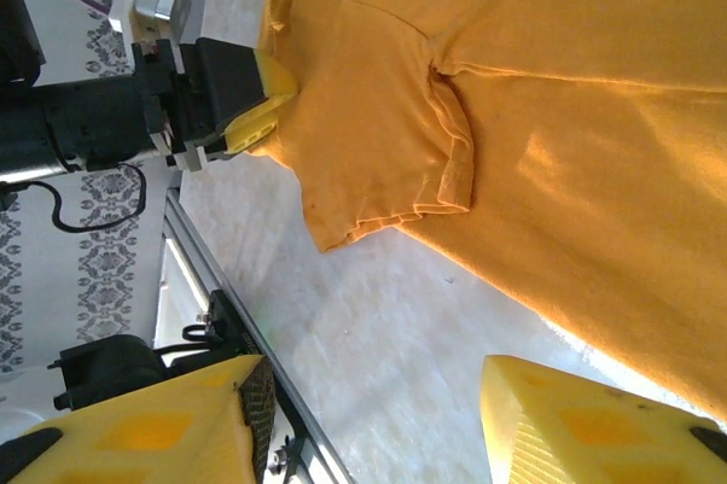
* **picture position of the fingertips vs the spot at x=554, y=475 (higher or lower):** higher
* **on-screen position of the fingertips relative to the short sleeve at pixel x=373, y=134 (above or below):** below
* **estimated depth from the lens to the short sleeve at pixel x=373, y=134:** 28 cm
